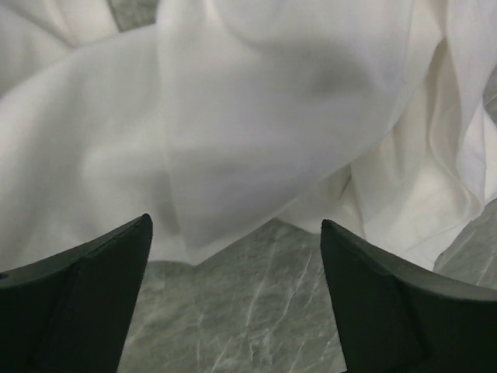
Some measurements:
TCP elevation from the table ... 0.05 metres
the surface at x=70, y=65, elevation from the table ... 0.00 metres
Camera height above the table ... 0.18 metres
